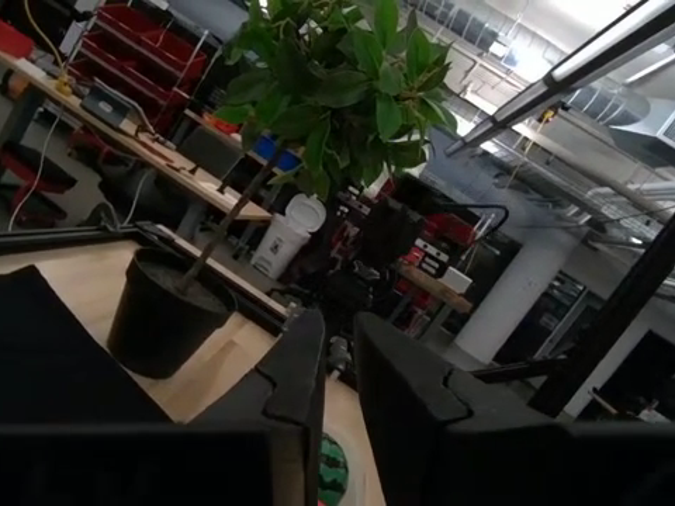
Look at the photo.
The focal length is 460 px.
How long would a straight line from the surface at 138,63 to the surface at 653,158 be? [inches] 193.7 inches
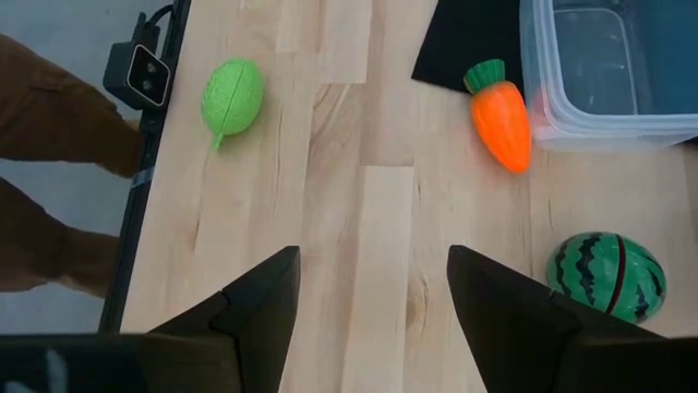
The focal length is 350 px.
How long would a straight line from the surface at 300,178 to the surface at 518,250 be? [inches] 7.3 inches
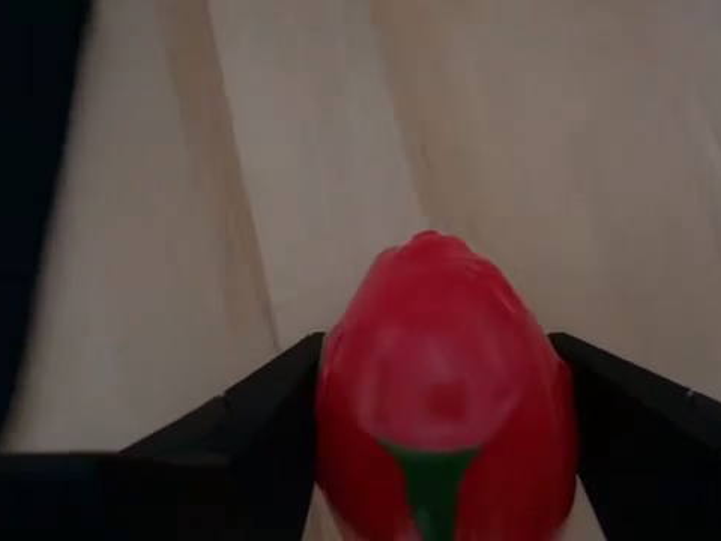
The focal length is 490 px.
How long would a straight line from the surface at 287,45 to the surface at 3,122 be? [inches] 3.5 inches
